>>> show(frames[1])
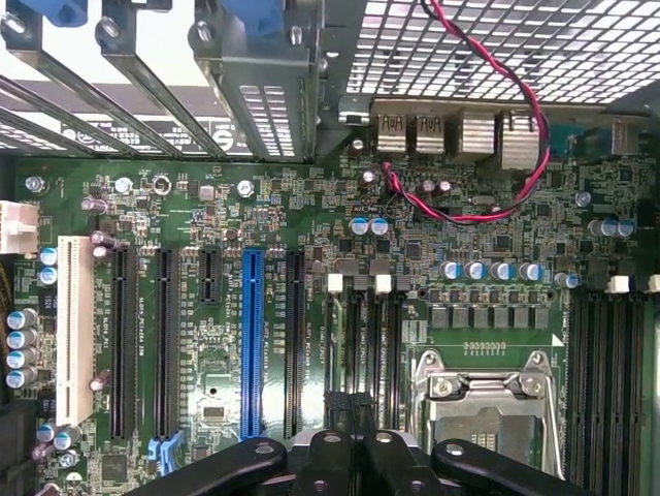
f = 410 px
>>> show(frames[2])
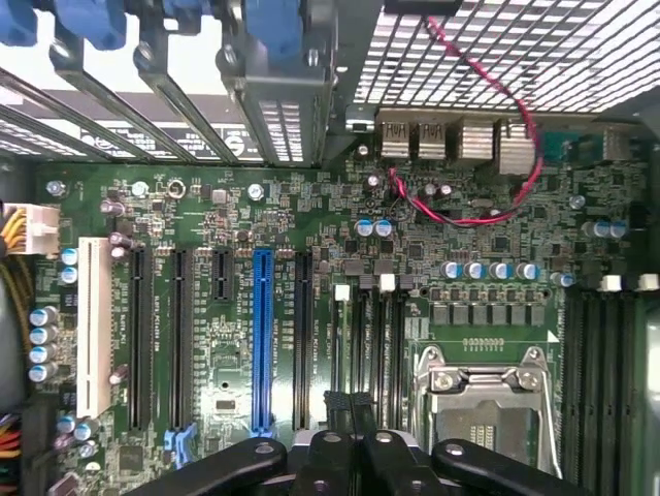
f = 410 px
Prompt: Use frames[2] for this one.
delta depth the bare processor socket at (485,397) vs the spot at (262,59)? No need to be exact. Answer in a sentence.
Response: Depth difference is 11 centimetres.

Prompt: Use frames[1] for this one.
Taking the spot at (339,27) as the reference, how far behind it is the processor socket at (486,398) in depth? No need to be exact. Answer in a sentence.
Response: Depth difference is 9 centimetres.

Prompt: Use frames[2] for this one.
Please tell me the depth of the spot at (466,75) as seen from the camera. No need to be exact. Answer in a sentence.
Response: I'd say 14 centimetres.

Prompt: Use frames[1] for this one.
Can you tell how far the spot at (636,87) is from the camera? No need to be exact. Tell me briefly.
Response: Roughly 15 centimetres.

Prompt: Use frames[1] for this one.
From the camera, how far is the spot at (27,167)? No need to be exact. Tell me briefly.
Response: Close to 20 centimetres.

